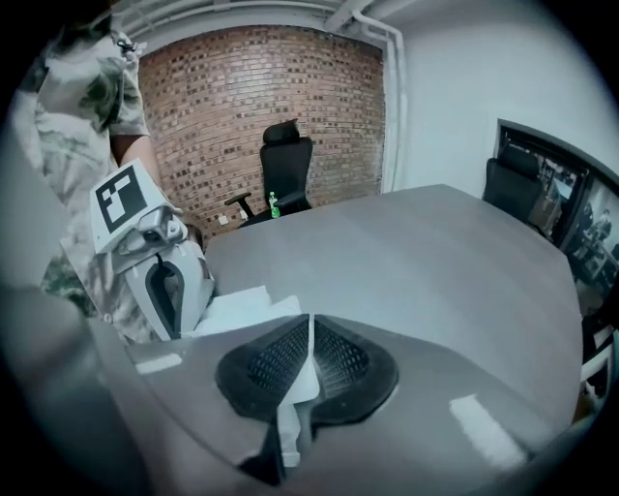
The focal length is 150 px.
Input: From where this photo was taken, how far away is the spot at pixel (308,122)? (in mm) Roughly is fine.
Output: 1186mm
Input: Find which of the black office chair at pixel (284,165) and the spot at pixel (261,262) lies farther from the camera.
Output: the black office chair at pixel (284,165)
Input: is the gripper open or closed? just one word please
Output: closed
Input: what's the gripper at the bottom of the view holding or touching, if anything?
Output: it looks like there's something thin and white, maybe paper or cloth, between its black fingers.
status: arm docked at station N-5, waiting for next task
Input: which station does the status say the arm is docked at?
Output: the arm is docked at station N-5.
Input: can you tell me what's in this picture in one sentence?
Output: it's a fisheye view of a room with a big grey table, black office chairs, a brick wall, and a person on the left by a handheld device with a black and white square marker on it.
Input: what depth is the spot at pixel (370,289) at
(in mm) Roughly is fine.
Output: 204mm
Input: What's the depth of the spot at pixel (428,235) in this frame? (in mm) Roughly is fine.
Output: 287mm
